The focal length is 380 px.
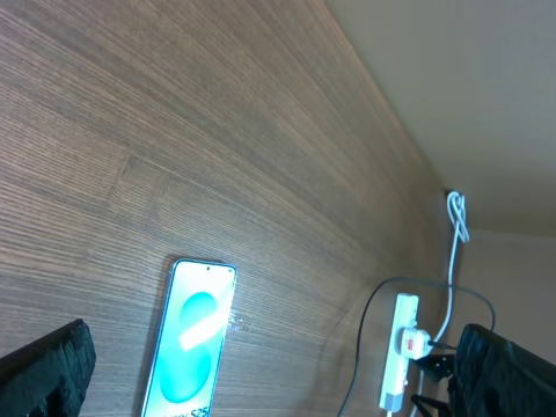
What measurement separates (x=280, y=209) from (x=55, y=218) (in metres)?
0.23

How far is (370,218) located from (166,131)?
368 millimetres

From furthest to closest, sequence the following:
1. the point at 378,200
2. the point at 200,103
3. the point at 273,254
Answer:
the point at 378,200 → the point at 273,254 → the point at 200,103

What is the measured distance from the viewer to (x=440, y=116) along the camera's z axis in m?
0.60

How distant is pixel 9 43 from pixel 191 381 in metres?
0.28

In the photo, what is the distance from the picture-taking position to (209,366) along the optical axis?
33.5 centimetres

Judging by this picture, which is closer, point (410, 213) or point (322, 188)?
point (322, 188)

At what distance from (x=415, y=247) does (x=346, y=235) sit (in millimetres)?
269

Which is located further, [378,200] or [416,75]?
[378,200]

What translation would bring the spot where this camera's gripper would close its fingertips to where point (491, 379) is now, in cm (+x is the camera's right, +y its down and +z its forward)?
(4.7, 0.3, -1.5)

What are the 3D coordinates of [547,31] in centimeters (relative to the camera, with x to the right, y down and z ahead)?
(29.2, -19.2, 40.1)

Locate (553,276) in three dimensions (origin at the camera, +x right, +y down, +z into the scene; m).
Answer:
(0.646, 0.159, 0.866)

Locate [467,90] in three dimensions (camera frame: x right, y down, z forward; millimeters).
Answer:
(268, -166, 526)

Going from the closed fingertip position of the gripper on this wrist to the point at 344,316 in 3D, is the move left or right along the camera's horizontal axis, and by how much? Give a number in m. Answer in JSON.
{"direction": "right", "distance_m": 0.095}

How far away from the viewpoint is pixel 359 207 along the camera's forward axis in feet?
1.80

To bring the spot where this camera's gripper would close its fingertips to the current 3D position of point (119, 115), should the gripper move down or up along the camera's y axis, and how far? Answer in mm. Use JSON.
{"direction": "up", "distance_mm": 101}

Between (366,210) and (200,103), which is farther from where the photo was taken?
(366,210)

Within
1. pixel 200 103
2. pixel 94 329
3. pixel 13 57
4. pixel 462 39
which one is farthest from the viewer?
pixel 462 39

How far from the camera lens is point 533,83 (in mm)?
478

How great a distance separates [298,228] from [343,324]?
7.29 inches

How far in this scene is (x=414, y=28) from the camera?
1.476 ft

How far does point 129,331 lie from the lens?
0.28 m

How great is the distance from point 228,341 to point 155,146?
0.647 feet

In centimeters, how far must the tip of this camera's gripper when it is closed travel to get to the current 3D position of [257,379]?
34.0

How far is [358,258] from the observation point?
21.81 inches

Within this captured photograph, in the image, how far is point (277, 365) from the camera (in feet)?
1.39

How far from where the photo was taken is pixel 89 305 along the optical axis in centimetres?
26.1
